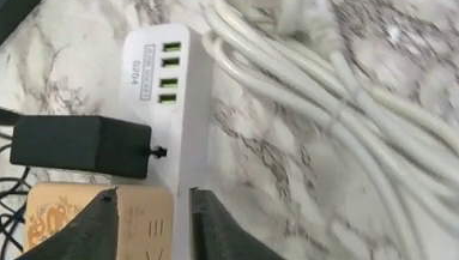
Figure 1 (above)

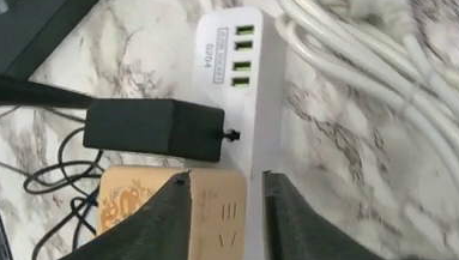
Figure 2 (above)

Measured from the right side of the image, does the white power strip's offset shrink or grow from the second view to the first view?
Grow
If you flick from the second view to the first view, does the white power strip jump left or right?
Left
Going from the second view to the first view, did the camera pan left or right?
Right
